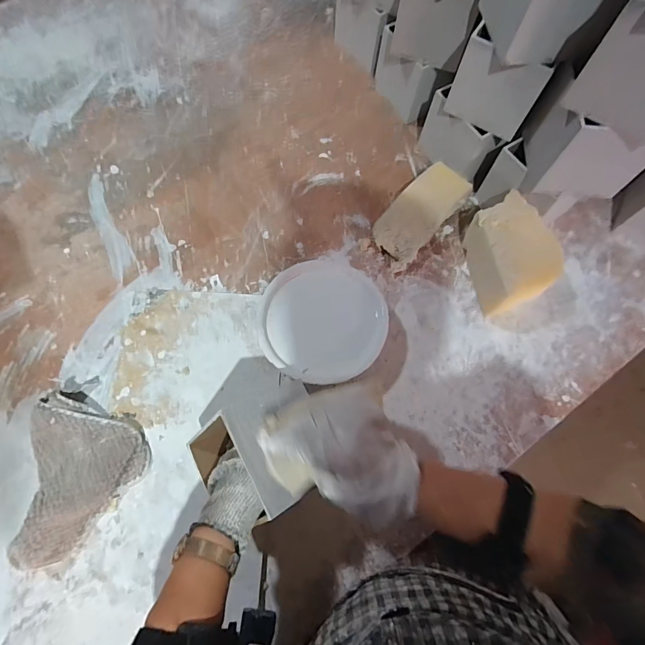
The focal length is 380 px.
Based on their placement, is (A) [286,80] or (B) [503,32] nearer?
(B) [503,32]

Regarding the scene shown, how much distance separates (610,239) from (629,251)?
0.107 ft

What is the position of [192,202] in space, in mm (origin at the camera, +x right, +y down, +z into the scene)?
(-216, -200, 624)

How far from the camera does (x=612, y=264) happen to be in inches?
23.67

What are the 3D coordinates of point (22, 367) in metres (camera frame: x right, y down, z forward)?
(-0.423, 0.063, 0.531)

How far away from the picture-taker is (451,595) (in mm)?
352

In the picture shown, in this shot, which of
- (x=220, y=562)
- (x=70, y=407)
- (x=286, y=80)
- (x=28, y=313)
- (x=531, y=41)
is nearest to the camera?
(x=220, y=562)

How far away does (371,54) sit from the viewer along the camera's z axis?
70.6 centimetres

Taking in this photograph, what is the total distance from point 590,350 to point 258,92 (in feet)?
2.34

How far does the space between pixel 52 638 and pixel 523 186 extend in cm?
82.8

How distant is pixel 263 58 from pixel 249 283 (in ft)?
1.59

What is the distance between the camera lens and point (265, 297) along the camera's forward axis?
52.8 centimetres

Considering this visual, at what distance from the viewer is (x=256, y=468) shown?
0.36m

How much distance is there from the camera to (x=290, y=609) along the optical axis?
1.431 feet

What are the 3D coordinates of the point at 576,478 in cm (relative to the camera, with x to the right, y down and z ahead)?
(51.7, 31.8, 76.6)

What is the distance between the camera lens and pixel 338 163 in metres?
0.66

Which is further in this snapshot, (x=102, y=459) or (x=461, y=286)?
(x=461, y=286)

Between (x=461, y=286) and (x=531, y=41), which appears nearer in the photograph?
(x=531, y=41)

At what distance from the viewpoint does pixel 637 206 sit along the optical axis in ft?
1.94

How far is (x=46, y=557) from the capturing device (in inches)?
16.92

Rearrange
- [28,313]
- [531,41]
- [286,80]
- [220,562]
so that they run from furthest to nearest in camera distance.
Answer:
[286,80] > [28,313] > [531,41] > [220,562]

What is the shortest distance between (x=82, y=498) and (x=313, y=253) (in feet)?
1.46

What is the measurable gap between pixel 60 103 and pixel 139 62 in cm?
16.5
